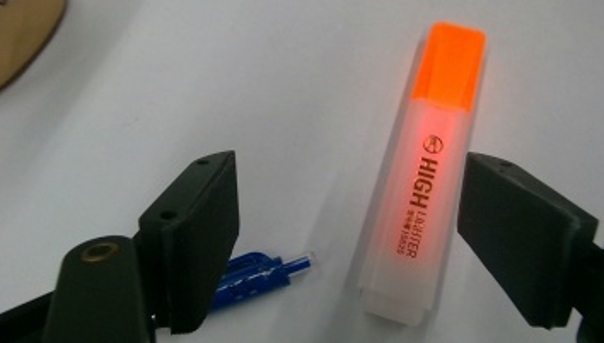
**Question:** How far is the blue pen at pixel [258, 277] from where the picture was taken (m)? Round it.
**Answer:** 0.13 m.

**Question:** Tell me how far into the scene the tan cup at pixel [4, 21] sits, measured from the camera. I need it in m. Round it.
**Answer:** Depth: 0.16 m.

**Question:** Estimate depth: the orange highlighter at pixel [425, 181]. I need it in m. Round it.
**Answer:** 0.13 m.

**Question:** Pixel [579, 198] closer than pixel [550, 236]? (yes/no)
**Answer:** no

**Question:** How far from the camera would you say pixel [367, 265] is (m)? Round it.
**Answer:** 0.14 m, roughly.

